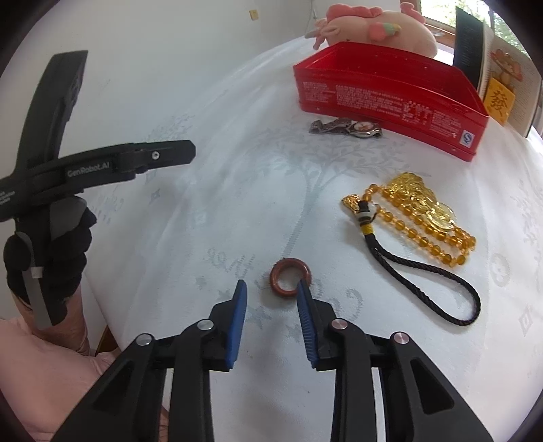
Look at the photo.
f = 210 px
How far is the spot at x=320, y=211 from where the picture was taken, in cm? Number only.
16.9
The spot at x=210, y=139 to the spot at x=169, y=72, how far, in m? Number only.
0.394
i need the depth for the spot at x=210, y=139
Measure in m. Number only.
0.276
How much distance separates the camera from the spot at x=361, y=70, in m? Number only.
0.306
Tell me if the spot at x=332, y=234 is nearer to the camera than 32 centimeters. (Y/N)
Y
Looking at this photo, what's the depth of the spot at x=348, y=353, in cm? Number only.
6.1
